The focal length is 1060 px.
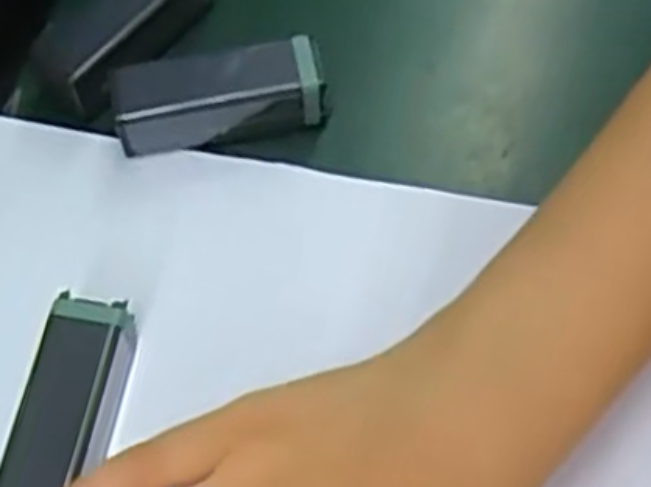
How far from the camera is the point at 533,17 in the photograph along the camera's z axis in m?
0.435

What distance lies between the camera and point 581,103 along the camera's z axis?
45.0 cm

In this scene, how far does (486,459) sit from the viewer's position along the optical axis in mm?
278

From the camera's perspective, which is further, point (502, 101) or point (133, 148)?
point (502, 101)

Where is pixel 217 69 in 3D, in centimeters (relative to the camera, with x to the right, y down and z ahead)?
(-3.9, -6.2, 38.4)

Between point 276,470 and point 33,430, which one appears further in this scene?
point 33,430

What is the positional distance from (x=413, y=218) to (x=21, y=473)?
0.526 ft

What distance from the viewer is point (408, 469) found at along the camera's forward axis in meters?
0.270

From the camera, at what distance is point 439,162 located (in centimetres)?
47.2

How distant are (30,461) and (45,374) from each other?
0.029 m

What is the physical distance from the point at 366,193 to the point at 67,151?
4.47 inches

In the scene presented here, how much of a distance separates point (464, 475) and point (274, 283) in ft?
0.424

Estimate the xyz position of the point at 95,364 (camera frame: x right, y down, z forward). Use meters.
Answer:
(-0.073, 0.039, 0.332)

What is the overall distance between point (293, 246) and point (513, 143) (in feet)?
0.424

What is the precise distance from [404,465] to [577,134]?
0.230 m

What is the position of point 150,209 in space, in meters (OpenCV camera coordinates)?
(-0.064, -0.012, 0.388)

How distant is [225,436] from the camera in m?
0.276

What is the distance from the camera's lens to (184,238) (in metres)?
0.385

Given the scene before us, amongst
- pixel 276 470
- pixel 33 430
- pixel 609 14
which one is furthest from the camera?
pixel 609 14

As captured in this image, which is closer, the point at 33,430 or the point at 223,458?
the point at 223,458

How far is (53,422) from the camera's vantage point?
32.4 cm

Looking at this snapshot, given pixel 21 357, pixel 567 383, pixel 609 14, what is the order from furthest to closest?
pixel 609 14 > pixel 21 357 > pixel 567 383

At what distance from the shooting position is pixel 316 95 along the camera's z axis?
0.381 m
